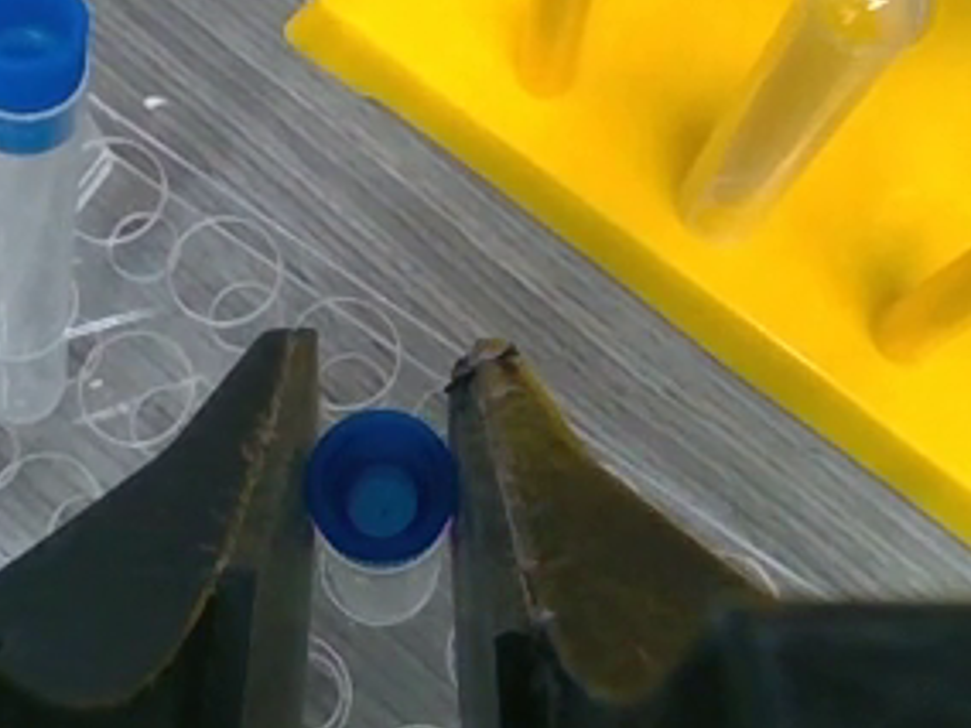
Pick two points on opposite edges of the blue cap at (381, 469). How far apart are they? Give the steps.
Real span ≈ 1.3 cm
Edges: (381, 411), (381, 565)
Apparent span = 565 − 411 = 154 px
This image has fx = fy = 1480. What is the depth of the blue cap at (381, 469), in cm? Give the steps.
Depth = focal length × real span ÷ apparent span = 1480 × 1.3 ÷ 154 = 12.5 cm
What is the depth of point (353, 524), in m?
0.127
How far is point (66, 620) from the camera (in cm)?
7.7
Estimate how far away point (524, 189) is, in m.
0.224
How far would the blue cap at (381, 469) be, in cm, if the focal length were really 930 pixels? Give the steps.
Depth = focal length × real span ÷ apparent span = 930 × 1.3 ÷ 154 = 7.9 cm
